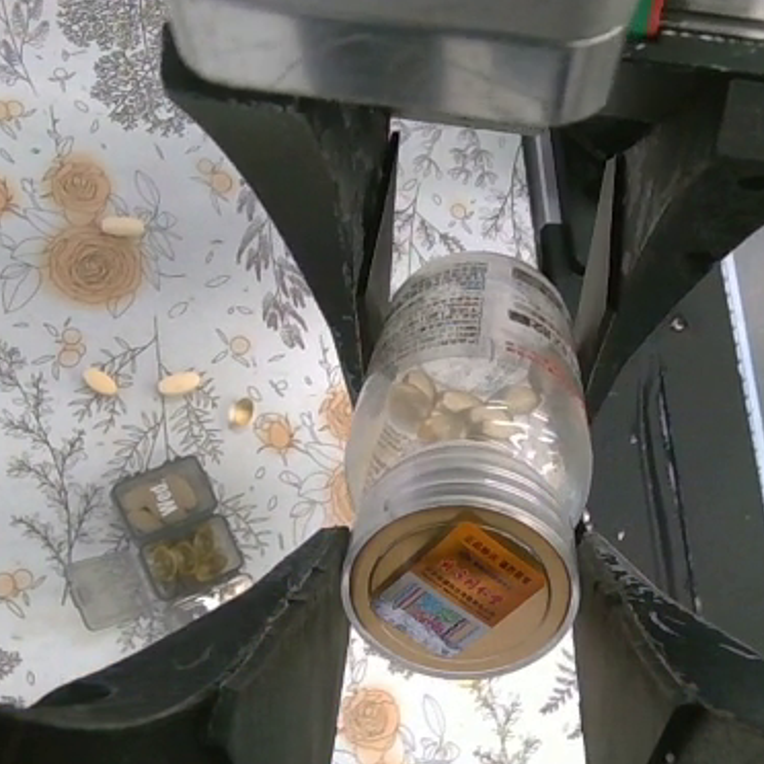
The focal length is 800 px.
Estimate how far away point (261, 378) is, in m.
0.396
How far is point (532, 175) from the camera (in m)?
0.480
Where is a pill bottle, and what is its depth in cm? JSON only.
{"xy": [469, 463], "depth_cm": 13.4}
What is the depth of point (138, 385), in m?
0.376
